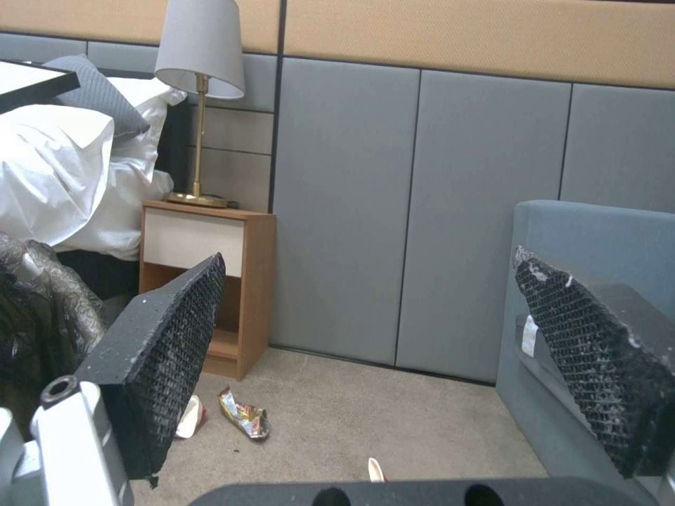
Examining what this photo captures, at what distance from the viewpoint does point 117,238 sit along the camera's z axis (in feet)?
3.301

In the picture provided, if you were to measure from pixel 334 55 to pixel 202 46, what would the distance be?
48.3 cm

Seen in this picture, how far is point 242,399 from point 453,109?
1.056 m

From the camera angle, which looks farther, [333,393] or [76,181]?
[333,393]

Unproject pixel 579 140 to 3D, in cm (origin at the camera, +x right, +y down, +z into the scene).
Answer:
(86.1, -30.3, 121.0)

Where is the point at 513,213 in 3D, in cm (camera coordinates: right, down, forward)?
(63.9, -10.8, 124.1)

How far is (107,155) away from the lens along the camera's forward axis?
936 millimetres

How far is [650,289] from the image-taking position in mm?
959

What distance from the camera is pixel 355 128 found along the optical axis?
1320 millimetres

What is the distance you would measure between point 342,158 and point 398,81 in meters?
0.302

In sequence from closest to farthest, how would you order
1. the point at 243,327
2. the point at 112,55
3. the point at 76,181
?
the point at 76,181 → the point at 243,327 → the point at 112,55

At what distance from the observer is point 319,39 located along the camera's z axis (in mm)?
1338

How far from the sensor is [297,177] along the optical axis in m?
1.352

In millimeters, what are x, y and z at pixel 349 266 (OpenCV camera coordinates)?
(40, 41, 1336)

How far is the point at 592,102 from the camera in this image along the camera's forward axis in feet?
3.938

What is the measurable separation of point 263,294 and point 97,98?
714 mm

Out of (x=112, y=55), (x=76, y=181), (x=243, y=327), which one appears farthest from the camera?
(x=112, y=55)

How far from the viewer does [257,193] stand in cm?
137.6

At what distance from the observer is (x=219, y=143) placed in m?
1.385

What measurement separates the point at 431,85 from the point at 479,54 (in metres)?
0.194

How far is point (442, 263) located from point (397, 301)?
20.2 cm

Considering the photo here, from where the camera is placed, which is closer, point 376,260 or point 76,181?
point 76,181
